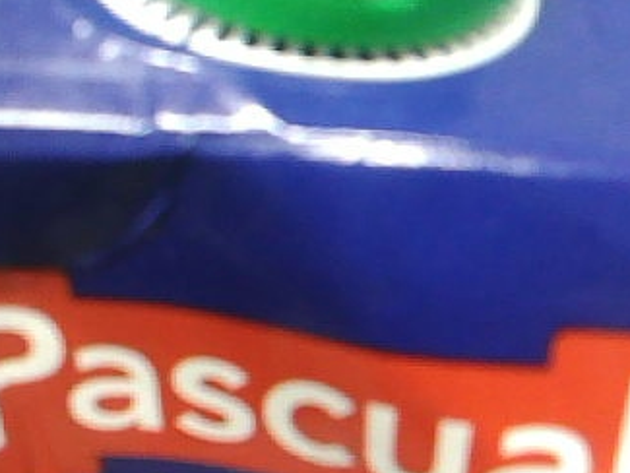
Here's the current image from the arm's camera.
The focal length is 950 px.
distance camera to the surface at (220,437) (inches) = 2
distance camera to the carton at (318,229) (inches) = 2
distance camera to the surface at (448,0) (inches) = 2
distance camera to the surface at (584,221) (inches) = 2
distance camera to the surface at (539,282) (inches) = 2
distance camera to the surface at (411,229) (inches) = 2
